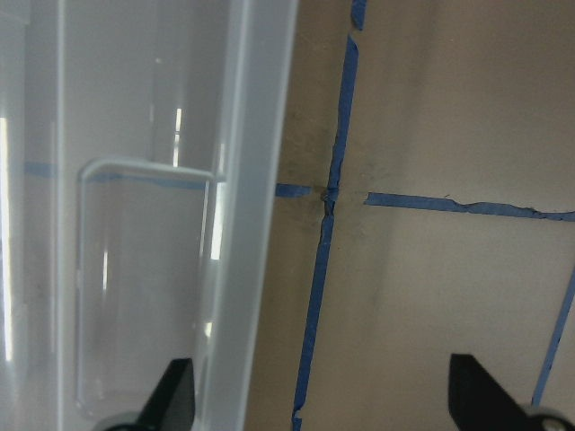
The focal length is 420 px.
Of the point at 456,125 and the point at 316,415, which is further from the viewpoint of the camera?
the point at 316,415

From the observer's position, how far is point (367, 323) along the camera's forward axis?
1.174ft

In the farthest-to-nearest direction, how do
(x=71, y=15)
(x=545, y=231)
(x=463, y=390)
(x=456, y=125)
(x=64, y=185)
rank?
1. (x=545, y=231)
2. (x=456, y=125)
3. (x=64, y=185)
4. (x=71, y=15)
5. (x=463, y=390)

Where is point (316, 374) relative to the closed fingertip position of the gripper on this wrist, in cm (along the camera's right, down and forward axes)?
(1.0, 8.2, 20.4)

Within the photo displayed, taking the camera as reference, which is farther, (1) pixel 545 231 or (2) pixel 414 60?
(1) pixel 545 231

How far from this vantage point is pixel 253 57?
0.29 metres

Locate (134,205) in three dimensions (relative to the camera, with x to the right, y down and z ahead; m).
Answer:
(-0.115, -0.005, 0.302)

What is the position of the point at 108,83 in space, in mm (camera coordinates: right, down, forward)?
(-124, -87, 279)

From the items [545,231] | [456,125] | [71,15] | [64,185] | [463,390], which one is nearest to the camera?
[463,390]

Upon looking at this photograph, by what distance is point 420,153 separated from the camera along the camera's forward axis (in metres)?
0.33

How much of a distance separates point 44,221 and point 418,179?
28.1cm

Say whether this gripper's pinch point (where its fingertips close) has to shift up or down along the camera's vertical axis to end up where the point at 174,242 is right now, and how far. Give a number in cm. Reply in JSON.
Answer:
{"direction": "up", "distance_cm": 3.7}

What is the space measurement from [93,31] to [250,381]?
0.954 ft

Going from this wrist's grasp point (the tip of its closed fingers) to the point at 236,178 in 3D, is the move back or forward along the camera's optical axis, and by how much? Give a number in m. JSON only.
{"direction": "forward", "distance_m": 0.149}

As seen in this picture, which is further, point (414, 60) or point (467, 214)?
point (467, 214)

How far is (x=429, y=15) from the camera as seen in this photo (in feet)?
0.98

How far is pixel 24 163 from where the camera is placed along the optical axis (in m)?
0.28

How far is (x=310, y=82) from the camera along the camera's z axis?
29.9cm

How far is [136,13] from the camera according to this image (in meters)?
0.27

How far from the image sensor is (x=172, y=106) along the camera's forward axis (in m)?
0.29

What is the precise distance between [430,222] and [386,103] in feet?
0.34

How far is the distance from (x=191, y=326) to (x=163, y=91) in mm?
182

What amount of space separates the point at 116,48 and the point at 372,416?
1.216 feet

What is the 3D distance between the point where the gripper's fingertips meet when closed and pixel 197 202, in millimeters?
183

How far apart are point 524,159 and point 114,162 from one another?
12.58 inches

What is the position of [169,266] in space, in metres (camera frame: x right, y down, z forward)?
(-0.095, 0.041, 0.318)

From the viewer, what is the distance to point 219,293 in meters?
0.33
